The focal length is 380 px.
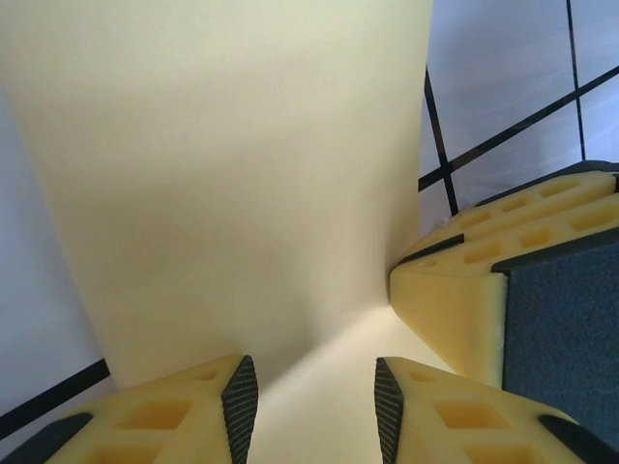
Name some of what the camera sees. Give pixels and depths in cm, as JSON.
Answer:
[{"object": "paper", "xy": [242, 174], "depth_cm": 8.6}]

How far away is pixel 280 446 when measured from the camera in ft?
0.34

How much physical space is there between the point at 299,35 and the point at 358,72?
2.0 centimetres

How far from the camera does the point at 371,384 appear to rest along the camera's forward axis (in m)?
0.12

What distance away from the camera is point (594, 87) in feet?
0.60

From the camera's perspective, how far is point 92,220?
0.07m

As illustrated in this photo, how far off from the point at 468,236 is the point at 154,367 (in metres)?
0.09

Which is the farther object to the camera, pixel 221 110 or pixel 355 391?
pixel 355 391

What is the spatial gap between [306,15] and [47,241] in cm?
7.3

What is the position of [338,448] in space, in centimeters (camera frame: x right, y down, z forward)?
(0.9, 6.4, 11.4)

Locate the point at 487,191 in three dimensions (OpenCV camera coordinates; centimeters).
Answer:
(6.8, -1.6, 14.4)

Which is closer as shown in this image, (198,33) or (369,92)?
(198,33)

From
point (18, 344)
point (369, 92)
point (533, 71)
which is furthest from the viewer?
point (533, 71)

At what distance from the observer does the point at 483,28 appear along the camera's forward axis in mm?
133

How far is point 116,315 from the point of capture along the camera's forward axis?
75mm

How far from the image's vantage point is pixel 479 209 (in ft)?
0.41

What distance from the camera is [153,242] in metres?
0.08

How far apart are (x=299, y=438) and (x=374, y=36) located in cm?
11.3
